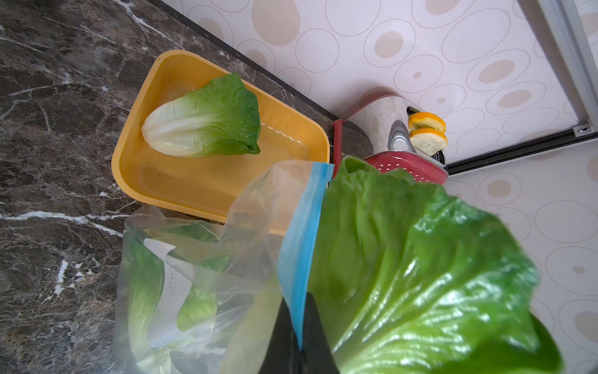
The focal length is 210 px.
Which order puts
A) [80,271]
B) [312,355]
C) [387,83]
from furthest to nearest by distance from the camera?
[387,83]
[80,271]
[312,355]

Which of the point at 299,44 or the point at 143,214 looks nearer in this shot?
the point at 143,214

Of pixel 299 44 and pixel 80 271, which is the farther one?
pixel 299 44

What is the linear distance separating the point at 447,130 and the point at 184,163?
73.4 cm

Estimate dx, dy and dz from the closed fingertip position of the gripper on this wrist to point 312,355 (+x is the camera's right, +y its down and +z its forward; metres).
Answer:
(0.005, -0.004, -0.033)

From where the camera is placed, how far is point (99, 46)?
0.348 meters

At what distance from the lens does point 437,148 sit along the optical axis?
0.481 metres

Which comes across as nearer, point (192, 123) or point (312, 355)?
point (312, 355)

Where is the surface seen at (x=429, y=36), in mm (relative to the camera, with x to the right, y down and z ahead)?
(276, -291, 434)

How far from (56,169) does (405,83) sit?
0.695 m

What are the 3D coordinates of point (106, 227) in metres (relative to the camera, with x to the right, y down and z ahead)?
(-0.278, 0.056, 0.304)

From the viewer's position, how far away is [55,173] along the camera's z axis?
28.9cm

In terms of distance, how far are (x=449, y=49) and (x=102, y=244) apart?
0.717m

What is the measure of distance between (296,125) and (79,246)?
41.2cm

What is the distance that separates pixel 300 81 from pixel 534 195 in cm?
73.6

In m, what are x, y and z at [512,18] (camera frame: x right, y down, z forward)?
(0.397, -0.289, 0.384)

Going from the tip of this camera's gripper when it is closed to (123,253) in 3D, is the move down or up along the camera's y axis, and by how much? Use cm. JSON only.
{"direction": "down", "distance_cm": 4.0}

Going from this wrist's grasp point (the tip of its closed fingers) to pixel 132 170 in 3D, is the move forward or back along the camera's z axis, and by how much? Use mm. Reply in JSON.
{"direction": "forward", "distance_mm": 219}

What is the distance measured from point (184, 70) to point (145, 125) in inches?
4.96

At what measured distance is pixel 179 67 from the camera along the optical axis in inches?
14.20

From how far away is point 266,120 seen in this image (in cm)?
47.2

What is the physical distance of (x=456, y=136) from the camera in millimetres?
668

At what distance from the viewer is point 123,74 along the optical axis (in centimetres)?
35.7

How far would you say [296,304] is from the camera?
0.078 metres

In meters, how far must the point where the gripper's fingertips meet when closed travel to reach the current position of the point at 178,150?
0.322

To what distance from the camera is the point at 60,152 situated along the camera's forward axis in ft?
0.970

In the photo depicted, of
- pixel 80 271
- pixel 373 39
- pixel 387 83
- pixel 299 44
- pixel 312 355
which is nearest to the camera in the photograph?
pixel 312 355
